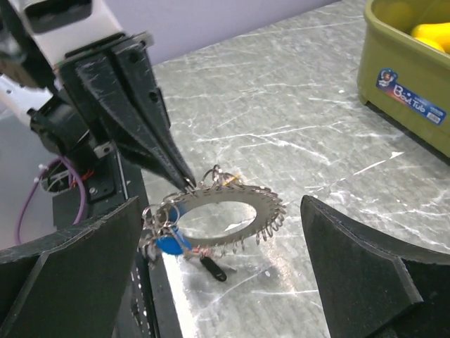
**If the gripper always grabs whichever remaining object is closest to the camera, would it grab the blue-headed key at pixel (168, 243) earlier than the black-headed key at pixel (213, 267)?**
yes

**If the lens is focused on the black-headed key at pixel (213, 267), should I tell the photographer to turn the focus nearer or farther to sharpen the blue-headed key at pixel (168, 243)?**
nearer

